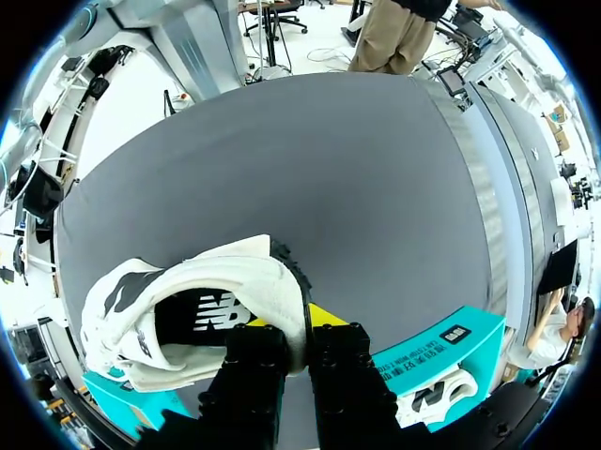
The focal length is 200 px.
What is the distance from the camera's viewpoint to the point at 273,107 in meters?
0.371

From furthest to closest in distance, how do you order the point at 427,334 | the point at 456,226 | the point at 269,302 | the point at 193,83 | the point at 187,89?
the point at 187,89 → the point at 193,83 → the point at 456,226 → the point at 427,334 → the point at 269,302

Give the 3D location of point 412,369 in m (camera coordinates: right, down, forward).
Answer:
(0.191, 0.235, 0.229)

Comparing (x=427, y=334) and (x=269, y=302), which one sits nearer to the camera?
(x=269, y=302)

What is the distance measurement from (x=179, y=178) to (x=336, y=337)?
1.362 ft

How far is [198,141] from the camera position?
363 millimetres

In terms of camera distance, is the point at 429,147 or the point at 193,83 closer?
the point at 429,147

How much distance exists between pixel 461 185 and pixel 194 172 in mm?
617

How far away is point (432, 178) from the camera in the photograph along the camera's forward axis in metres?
0.360

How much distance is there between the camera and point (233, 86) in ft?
2.159

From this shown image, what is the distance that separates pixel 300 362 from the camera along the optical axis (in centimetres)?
8.4

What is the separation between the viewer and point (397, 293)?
33.6 cm

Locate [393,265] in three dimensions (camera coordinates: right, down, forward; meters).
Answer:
(0.180, 0.068, 0.341)

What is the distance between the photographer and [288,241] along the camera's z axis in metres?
0.344

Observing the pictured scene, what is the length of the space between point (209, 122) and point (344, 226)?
36.8cm

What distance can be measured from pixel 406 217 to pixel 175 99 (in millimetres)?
1224

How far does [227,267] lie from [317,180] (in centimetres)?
28.5

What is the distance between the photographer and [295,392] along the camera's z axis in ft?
1.030

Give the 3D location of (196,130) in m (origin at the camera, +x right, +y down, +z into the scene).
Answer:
(-0.231, -0.225, 0.365)

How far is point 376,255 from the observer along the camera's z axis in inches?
13.51

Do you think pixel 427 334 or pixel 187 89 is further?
pixel 187 89

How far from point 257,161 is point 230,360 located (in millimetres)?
349

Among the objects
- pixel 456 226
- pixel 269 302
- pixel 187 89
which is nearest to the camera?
pixel 269 302
